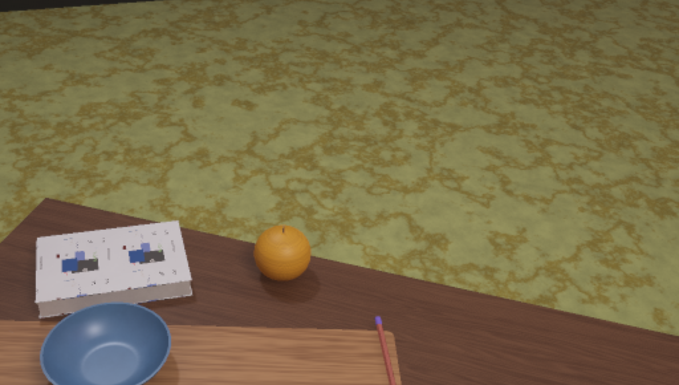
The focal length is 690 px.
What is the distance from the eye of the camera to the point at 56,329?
784 millimetres

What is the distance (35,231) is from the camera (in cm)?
97.7

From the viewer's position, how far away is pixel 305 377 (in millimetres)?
803

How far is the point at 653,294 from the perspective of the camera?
1943 millimetres

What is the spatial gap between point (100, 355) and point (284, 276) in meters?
0.251

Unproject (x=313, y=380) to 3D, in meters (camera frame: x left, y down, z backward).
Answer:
(0.031, 0.222, -0.801)

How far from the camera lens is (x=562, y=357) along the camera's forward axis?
86.7cm

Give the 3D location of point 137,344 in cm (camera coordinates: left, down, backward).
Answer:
(24.5, 18.4, -81.5)

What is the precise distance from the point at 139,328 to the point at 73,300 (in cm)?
9.7

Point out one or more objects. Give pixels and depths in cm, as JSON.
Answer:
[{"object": "pencil", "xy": [386, 357], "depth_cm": 83.0}, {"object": "book", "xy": [110, 267], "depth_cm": 89.0}, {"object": "bowl", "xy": [105, 349], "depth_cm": 80.5}]

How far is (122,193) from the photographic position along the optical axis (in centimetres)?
211.5

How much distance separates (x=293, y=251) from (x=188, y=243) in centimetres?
18.0

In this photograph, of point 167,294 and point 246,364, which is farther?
point 167,294

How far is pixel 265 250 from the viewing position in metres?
0.899

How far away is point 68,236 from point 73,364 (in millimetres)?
215

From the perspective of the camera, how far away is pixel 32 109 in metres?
2.480
